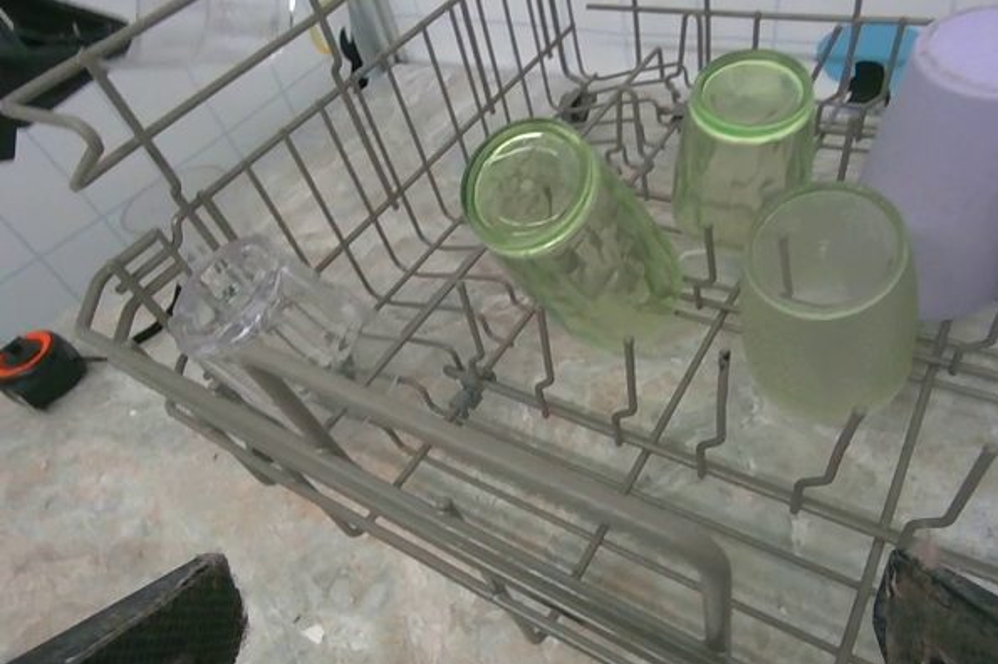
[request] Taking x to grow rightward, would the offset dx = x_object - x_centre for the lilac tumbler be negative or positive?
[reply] positive
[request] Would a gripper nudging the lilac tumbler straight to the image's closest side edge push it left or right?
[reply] right
